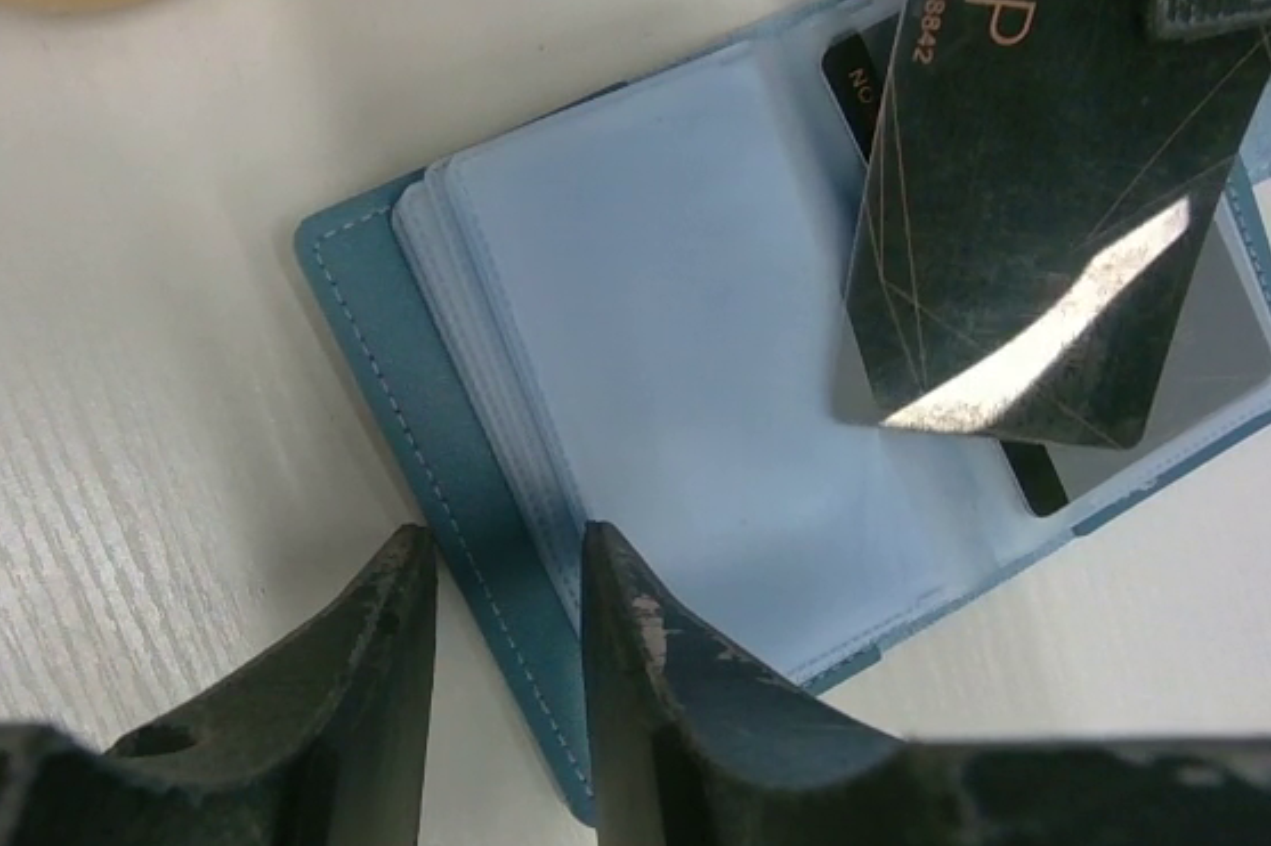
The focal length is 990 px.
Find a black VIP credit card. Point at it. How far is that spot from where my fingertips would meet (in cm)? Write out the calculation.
Where the fingertips would meet: pixel (506, 548), depth ≈ 14.9 cm
Black VIP credit card: pixel (1057, 135), depth ≈ 14.5 cm
Ahead = object depth - fingertip depth = 14.5 - 14.9 = -0.4 cm
Right of the fingertips ≈ 8.2 cm
Down from the fingertips ≈ -6.2 cm
Straight-line distance = √(ahead² + right² + down²) = √((-0.4)² + 8.2² + (-6.2)²) = 10.3 cm
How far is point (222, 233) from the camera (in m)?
0.147
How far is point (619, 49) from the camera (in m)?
0.159
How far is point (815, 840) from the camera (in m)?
0.043
